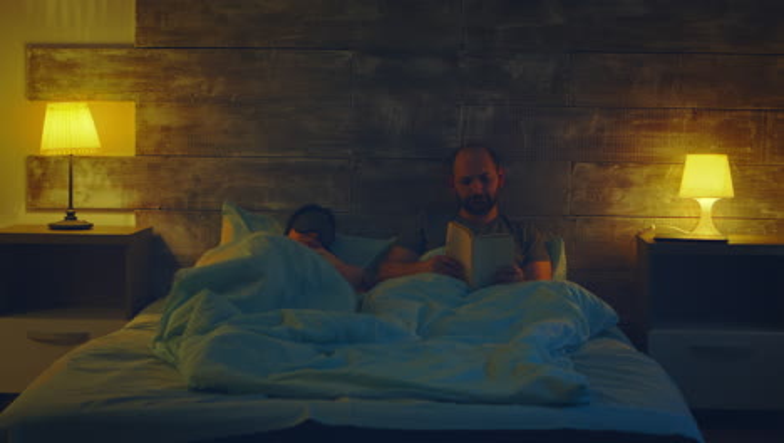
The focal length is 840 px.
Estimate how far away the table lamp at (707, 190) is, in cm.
289.8
